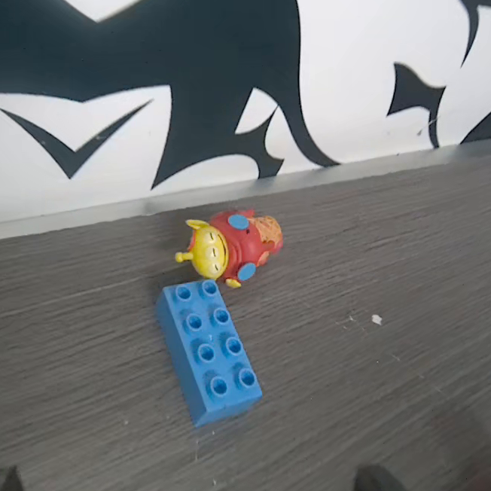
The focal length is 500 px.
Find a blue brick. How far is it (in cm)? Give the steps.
Position in the image: (213, 372)
Edges: (183, 284), (231, 415)
Size in the image = sqrt((231 - 183)^2 + (415 - 284)^2) = 140 px
True size ≈ 6.7 cm
Distance from the camera = focal length * true size / size in the image = 500 * 6.7 / 140 = 23.9 cm
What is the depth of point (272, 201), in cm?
39.1
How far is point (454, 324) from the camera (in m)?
0.361
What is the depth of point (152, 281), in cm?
30.5
